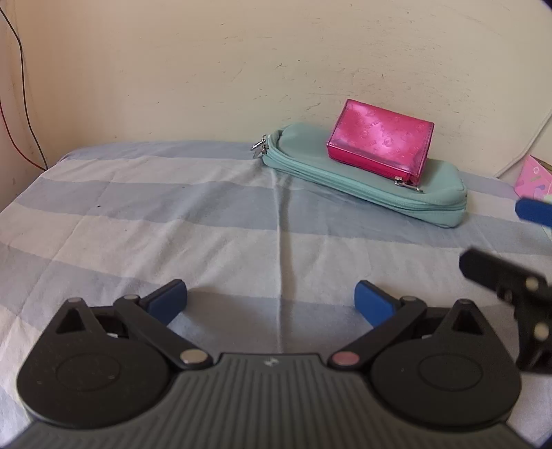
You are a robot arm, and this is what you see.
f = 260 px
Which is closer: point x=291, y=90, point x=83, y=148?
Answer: Point x=291, y=90.
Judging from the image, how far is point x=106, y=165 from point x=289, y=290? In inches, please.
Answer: 11.3 inches.
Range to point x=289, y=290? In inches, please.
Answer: 6.2 inches.
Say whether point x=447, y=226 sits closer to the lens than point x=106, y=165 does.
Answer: Yes.
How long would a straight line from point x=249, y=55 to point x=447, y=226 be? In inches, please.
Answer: 11.3 inches.
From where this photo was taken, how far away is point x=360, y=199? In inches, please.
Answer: 9.2 inches.
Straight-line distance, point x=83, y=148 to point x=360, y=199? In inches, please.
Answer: 16.7 inches.
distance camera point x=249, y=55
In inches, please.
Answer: 10.5 inches.
